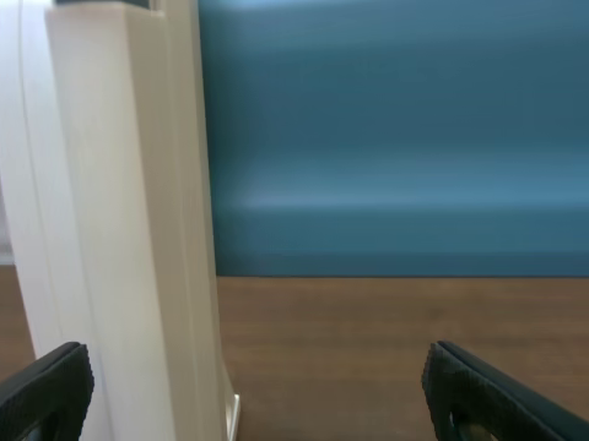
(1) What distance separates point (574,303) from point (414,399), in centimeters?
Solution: 19.8 cm
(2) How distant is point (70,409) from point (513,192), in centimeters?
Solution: 32.4 cm
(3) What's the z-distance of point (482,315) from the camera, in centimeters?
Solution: 38.5 cm
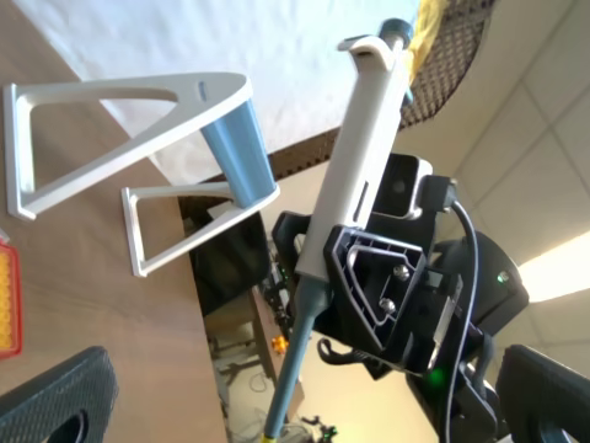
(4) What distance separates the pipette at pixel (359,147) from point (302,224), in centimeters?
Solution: 4.7 cm
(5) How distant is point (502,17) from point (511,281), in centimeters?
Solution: 217.5 cm
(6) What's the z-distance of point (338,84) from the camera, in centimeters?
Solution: 98.5 cm
